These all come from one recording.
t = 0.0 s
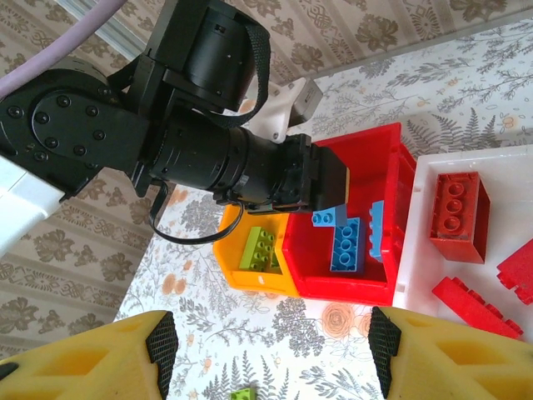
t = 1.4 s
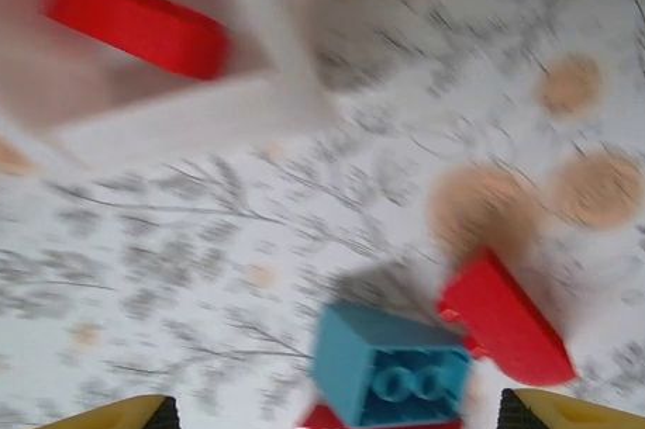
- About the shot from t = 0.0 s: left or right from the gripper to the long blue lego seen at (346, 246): right
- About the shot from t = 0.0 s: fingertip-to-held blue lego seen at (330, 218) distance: 25 cm
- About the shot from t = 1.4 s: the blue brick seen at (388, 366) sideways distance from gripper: right 2 cm
